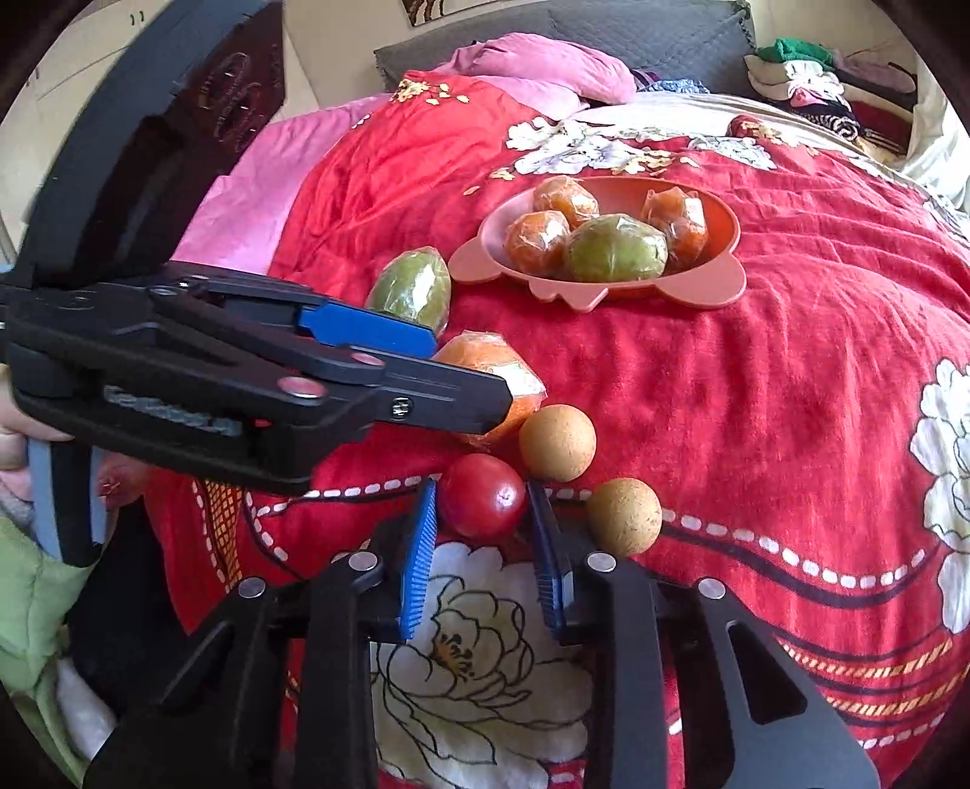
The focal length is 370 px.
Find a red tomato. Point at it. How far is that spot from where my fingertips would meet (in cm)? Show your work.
Where the fingertips would meet: pixel (483, 502), depth ≈ 12.9 cm
Red tomato: pixel (482, 496), depth ≈ 10.8 cm
Forward = object depth − fingertip depth = 10.8 − 12.9 = -2.1 cm
Right of the fingertips ≈ 0.0 cm
Down from the fingertips ≈ -0.8 cm
Straight-line distance = √(forward² + right² + down²) = √((-2.1)² + 0.0² + (-0.8)²) = 2.2 cm
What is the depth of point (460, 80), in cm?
40.0
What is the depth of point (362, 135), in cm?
34.5
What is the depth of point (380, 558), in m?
0.078
